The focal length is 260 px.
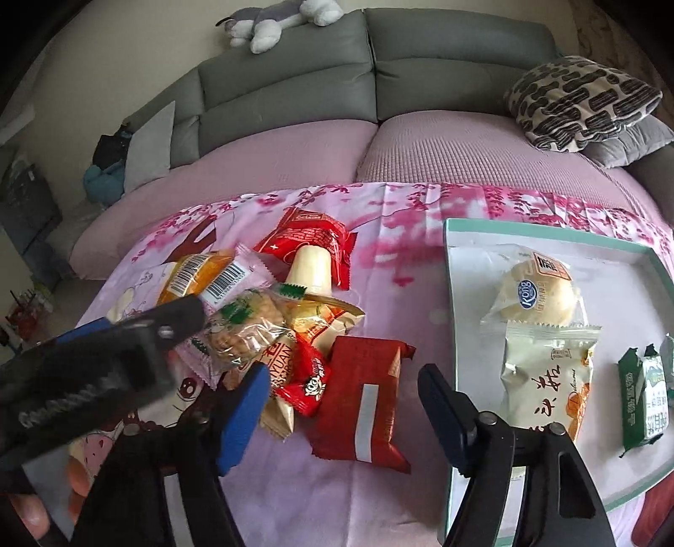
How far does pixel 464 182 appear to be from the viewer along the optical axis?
30.7 cm

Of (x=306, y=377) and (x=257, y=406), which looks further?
(x=306, y=377)

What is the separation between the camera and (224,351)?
0.423 feet

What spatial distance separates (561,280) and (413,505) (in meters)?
0.151

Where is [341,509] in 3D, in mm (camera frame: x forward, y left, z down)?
(108, 1, 117)

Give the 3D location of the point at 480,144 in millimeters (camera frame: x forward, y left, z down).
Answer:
(364, -253, -280)

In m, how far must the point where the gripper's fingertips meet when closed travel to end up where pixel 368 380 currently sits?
0.017

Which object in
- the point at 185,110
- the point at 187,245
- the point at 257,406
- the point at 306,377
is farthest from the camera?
the point at 185,110

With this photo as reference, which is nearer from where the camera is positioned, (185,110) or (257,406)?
(257,406)

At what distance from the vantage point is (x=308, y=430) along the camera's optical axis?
14.4 cm

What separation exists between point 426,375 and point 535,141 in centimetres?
52.5

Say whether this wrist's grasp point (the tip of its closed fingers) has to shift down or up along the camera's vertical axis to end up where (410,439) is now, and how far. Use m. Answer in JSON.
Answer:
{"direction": "down", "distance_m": 0.044}

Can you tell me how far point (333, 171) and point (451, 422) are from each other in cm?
46.2

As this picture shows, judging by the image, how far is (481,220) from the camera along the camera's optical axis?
0.628 ft

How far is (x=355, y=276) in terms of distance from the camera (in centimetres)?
21.9

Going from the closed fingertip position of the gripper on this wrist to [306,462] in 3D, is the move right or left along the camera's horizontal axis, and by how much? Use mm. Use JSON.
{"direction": "left", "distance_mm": 22}

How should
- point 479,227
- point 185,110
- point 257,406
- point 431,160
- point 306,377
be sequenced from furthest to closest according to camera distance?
1. point 185,110
2. point 431,160
3. point 479,227
4. point 306,377
5. point 257,406

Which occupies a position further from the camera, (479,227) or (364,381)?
(479,227)

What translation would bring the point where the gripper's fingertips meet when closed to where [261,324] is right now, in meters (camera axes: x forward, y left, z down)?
(0.009, 0.046, -0.022)

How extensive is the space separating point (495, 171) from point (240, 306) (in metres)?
0.385

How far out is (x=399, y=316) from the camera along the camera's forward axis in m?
0.184

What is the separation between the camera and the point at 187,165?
898 millimetres

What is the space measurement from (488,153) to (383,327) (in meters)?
0.379

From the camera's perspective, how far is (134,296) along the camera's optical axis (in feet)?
0.838

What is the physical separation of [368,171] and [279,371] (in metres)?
0.380

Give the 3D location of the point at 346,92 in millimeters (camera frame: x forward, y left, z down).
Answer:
(675, -15, -693)

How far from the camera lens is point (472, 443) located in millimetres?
64
